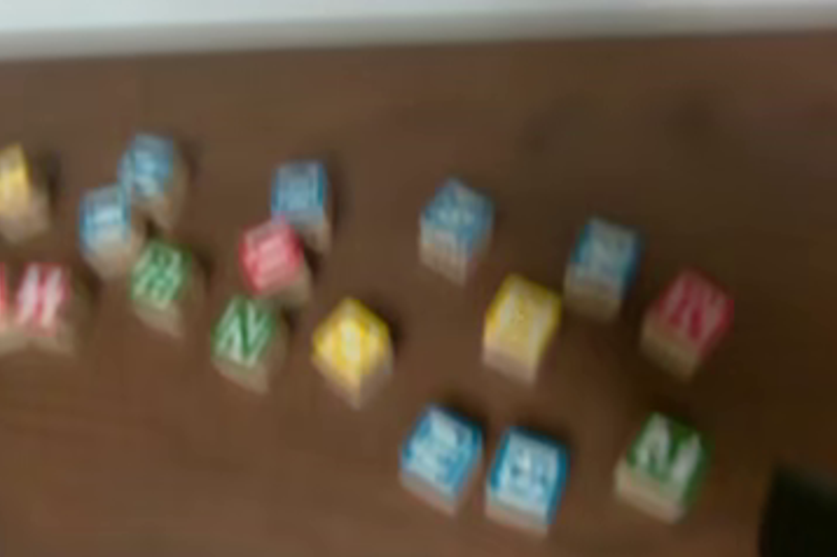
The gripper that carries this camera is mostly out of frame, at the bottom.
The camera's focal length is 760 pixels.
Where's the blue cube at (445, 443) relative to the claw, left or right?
Right
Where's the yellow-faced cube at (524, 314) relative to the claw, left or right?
Right
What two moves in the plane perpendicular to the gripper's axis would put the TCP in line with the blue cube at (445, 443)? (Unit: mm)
42 mm right / 151 mm down
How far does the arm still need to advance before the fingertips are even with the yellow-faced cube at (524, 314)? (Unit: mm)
264 mm
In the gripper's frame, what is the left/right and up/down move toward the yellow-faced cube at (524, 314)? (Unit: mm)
84 mm right / 107 mm down
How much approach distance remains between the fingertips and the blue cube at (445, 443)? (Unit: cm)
21.8 cm
